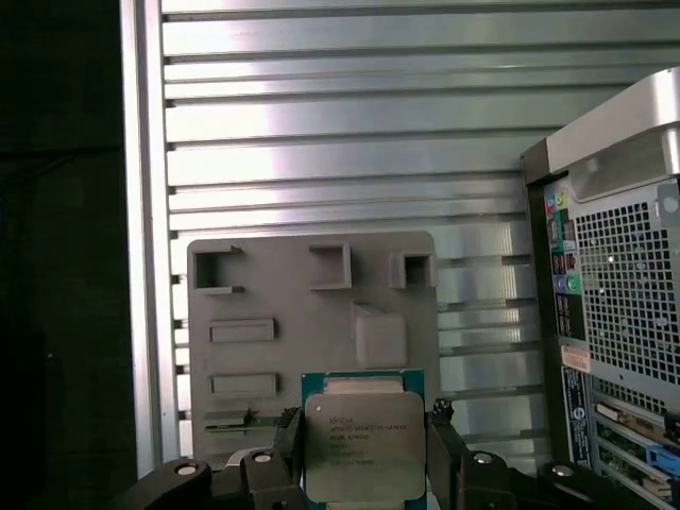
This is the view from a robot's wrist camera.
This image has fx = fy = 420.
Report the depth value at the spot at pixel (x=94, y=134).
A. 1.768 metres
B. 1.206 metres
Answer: B
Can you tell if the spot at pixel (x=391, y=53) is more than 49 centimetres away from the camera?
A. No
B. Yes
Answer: A
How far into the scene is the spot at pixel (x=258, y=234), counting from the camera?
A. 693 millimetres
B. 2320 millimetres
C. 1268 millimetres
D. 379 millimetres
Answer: D
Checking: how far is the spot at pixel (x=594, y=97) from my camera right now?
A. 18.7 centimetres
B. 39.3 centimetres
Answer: B
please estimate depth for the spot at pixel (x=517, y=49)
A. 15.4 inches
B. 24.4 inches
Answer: A
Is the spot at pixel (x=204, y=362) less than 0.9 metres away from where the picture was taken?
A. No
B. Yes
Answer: B
